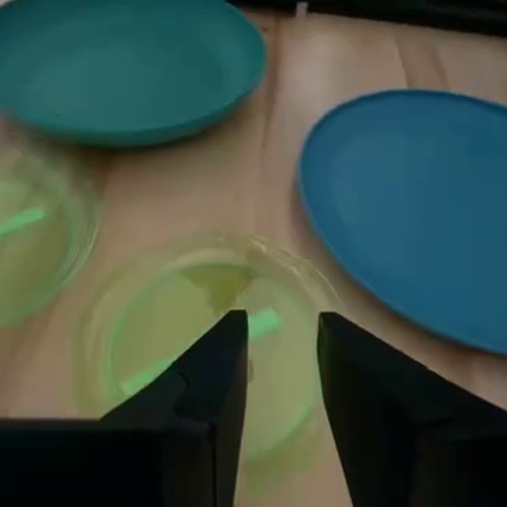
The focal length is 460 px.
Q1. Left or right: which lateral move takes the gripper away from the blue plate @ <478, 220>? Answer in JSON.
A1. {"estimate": "left"}

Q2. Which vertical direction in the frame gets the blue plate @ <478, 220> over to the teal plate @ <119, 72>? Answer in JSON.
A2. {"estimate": "up"}

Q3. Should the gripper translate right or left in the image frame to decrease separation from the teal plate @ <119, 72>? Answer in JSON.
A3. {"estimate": "left"}

